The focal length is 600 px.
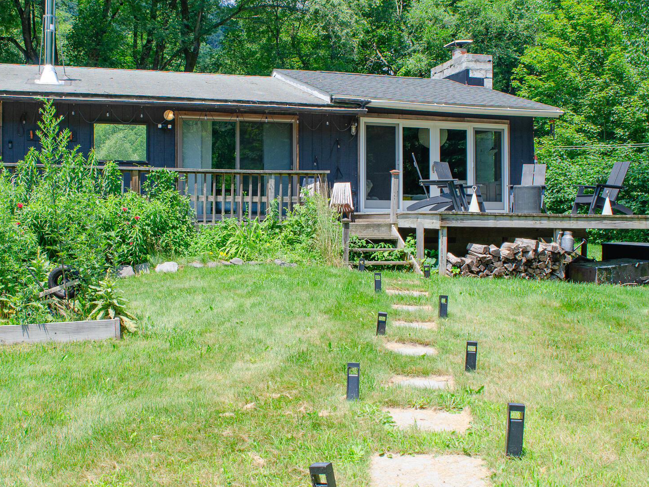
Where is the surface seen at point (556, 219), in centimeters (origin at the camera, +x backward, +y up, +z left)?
(-896, 36, -334)

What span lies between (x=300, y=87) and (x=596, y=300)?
7.71m

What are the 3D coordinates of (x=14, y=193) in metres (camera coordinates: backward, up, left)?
(-5.63, 0.49, 3.00)

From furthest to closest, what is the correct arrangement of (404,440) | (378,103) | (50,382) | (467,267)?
(378,103)
(467,267)
(50,382)
(404,440)

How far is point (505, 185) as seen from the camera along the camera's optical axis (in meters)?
12.8

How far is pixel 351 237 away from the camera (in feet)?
29.7

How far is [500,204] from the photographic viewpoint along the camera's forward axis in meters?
13.0

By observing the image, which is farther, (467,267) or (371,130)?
(371,130)

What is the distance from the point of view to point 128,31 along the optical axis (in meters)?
20.7

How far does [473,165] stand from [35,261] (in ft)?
32.6

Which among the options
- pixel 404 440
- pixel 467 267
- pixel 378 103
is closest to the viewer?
pixel 404 440

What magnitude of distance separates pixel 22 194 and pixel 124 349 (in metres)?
2.93

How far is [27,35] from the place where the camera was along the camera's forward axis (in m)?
20.5

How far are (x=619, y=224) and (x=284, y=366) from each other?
689 centimetres

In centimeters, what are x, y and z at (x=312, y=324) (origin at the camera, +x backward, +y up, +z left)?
(-505, -67, 10)

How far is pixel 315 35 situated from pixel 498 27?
6945 millimetres

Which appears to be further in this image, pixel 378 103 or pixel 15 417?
pixel 378 103

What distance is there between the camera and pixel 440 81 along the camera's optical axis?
15.3m

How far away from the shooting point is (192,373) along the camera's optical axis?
3844 mm

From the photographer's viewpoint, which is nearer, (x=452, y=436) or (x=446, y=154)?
(x=452, y=436)

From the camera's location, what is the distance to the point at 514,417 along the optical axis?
9.18ft

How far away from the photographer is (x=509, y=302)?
20.7 ft

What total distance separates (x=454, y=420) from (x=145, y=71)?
12.2 meters
